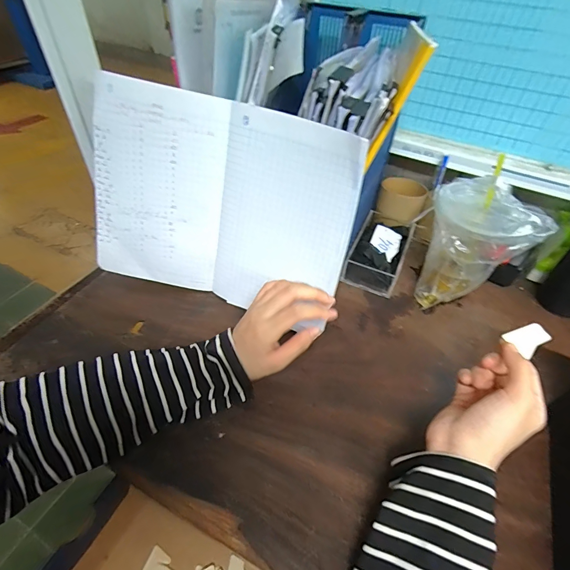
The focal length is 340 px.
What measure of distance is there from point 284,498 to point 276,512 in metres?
0.013

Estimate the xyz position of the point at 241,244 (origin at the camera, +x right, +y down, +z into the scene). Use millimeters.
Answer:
(-56, -52, 436)

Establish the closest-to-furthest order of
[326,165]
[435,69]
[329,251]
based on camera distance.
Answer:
[326,165] < [329,251] < [435,69]

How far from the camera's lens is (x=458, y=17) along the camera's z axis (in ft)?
1.467

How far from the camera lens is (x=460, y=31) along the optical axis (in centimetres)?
45.5

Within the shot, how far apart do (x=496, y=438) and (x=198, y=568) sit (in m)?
0.364

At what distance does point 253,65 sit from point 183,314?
31.4cm

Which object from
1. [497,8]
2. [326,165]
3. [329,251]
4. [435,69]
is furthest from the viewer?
[435,69]

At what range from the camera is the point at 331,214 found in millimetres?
362

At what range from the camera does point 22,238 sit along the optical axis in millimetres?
1491

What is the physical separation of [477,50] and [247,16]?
12.48 inches

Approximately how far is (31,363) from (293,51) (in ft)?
1.610

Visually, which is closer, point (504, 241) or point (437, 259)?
point (504, 241)

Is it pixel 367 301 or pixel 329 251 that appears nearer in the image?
pixel 329 251

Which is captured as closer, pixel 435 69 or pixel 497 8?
pixel 497 8

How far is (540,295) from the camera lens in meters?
0.518

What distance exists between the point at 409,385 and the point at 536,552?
17.7 centimetres

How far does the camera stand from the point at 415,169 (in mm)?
608

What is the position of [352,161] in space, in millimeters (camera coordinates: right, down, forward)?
(65, -119, 325)

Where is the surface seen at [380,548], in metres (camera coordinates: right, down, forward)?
(0.076, 0.209, 0.268)

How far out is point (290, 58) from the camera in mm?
404

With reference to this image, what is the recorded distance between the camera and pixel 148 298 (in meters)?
0.476

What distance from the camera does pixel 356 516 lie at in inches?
12.43
